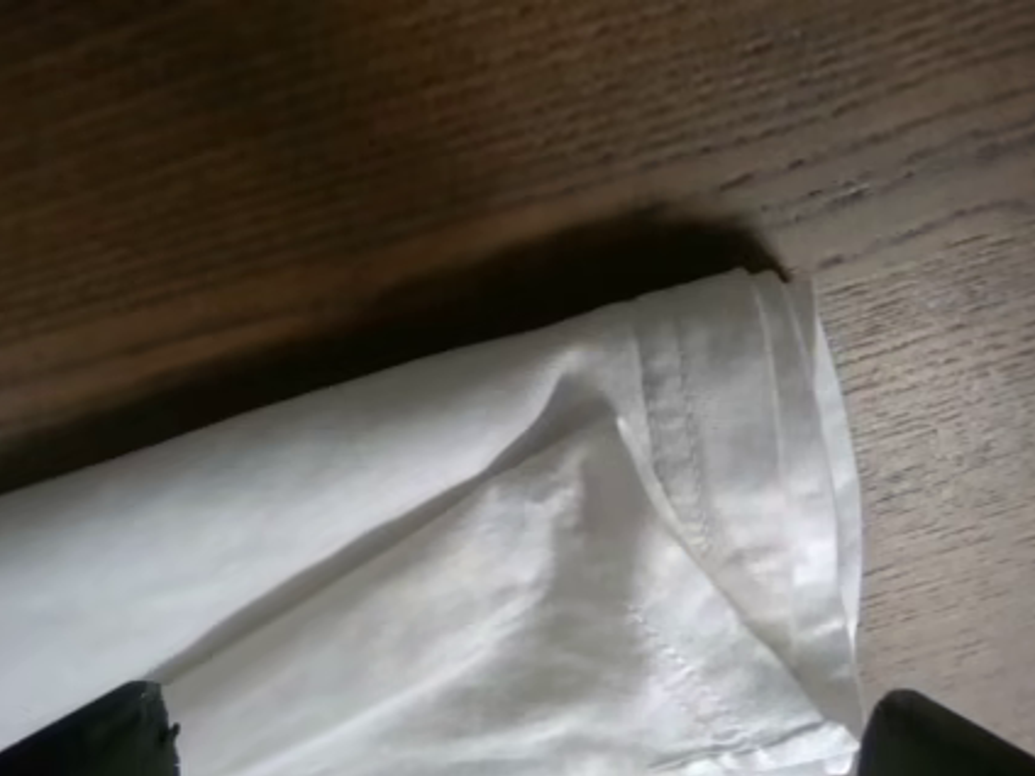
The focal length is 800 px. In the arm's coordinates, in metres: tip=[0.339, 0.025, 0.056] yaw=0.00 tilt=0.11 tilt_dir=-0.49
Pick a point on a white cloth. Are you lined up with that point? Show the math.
White cloth: at (472, 582)
Going straight down, the gripper lands at: (491, 514)
Offset right in the image ~ -0.003 m
Offset up in the image ~ -0.014 m
Image right, in the arm's axes = (cos(yaw), sin(yaw)) = (cos(0.00), sin(0.00)) = (1.000, 0.000)
Image up, in the arm's axes = (-sin(yaw), cos(yaw)) = (0.000, 1.000)
Move = offset right * image right + offset up * image up = -0.003 * (1.000, 0.000) + (-0.014) * (0.000, 1.000) = (-0.003, -0.014) m
New position = tip + move = (0.339, 0.025) + (-0.003, -0.014) = (0.336, 0.011) m
Distance to move = sqrt((-0.003)**2 + (-0.014)**2) = 0.014 m
Lined up (within 0.02 m)? 0.014 < 0.02, so yes
